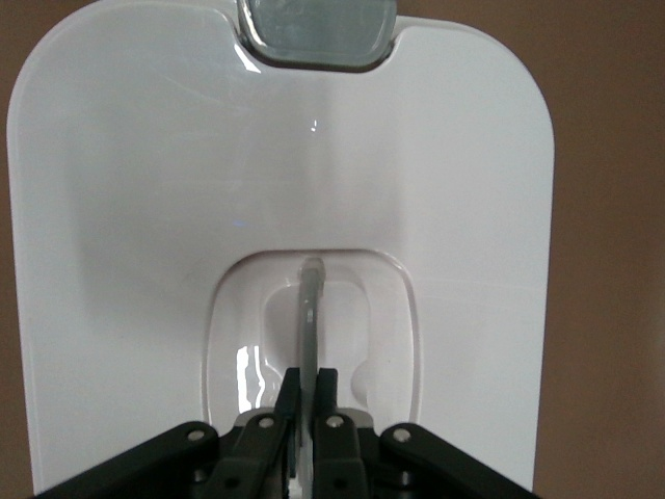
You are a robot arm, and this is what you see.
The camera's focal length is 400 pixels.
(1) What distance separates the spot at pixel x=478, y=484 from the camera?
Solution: 91mm
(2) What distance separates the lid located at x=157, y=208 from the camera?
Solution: 158mm
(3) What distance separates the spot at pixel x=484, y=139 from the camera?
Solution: 178mm
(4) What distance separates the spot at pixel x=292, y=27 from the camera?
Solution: 157mm
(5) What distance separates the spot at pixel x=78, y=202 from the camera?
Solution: 152mm
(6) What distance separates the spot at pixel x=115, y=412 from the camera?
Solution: 164mm
